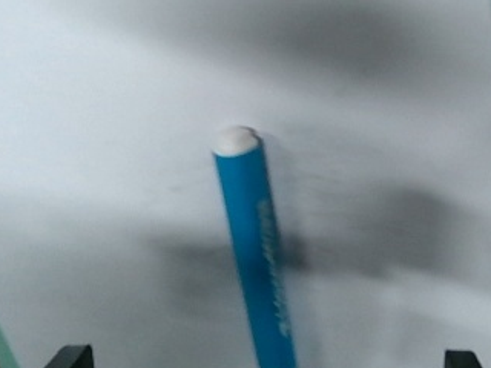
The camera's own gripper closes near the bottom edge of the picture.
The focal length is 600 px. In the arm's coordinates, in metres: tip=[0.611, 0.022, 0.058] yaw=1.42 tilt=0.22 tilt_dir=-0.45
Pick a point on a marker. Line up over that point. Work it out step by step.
Marker: at (257, 269)
Where the gripper would land: (293, 256)
Gap right in the image ≈ -0.011 m
Gap up in the image ≈ 0.001 m
Image right, in the arm's axes = (cos(yaw), sin(yaw)) = (cos(1.42), sin(1.42)) = (0.150, 0.989)
Image up, in the arm's axes = (-sin(yaw), cos(yaw)) = (-0.989, 0.150)
Move = gap right × image right + gap up × image up = -0.011 × (0.150, 0.989) + 0.001 × (-0.989, 0.150) = (-0.003, -0.011) m
Goal = tip + move = (0.611, 0.022) + (-0.003, -0.011) = (0.608, 0.011) m
Distance to move = √((-0.003)² + (-0.011)²) = 0.011 m
Lined up already (within 0.02 m)? 0.011 < 0.02, so yes
